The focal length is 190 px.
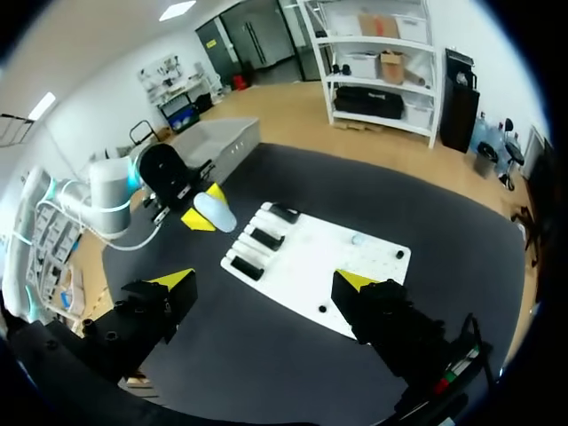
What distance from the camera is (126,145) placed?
3.040 meters

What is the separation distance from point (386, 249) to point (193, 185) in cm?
32.3

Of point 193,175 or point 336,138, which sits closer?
point 193,175

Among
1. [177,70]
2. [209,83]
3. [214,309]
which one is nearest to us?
[214,309]

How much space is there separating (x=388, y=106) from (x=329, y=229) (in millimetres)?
1816

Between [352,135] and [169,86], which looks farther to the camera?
[169,86]

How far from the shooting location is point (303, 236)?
31.9 centimetres

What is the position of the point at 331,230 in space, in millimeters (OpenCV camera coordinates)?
(103, 39, 311)

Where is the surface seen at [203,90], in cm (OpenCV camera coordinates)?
(-172.5, -298.2, 387.7)

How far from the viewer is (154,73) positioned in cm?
281.1

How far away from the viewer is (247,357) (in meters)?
0.219

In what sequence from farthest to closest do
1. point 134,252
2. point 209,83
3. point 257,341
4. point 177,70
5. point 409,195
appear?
1. point 209,83
2. point 177,70
3. point 134,252
4. point 409,195
5. point 257,341

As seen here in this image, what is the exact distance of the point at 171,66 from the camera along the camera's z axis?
3039mm

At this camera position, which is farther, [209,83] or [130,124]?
[209,83]

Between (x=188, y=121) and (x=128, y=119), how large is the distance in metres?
1.460

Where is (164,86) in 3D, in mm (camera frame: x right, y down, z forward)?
(-2466, -2790, 3145)

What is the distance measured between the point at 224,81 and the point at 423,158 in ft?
16.438

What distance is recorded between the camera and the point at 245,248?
1.113ft

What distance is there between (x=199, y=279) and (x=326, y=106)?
2.603 metres

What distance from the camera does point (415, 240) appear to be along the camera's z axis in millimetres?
248

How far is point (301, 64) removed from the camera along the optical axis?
293.3 centimetres

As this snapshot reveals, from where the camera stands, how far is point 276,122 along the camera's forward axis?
2262mm

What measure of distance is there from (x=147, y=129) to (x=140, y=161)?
4258 mm
